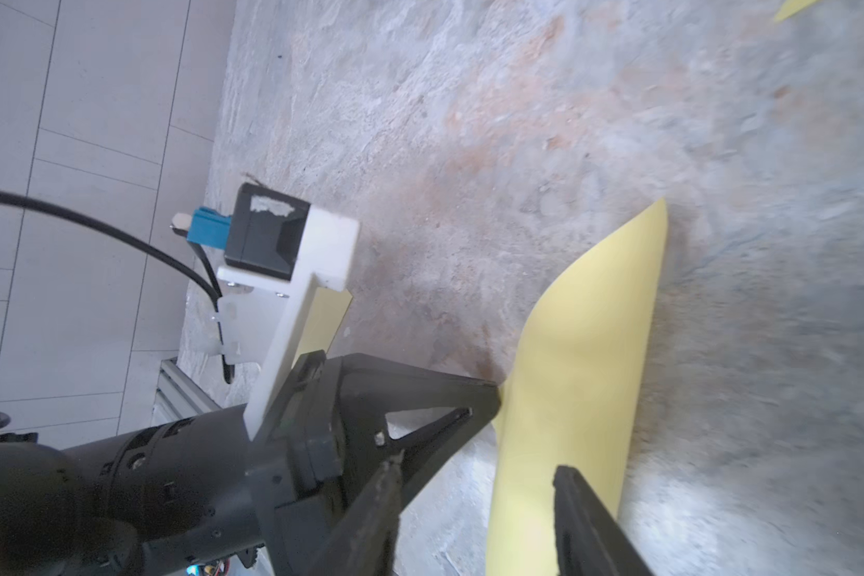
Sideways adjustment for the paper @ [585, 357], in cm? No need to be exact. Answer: Right by 5 centimeters
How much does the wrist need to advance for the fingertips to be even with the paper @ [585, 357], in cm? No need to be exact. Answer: 7 centimeters
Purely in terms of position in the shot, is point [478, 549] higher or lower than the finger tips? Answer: Lower
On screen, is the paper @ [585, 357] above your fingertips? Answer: Yes
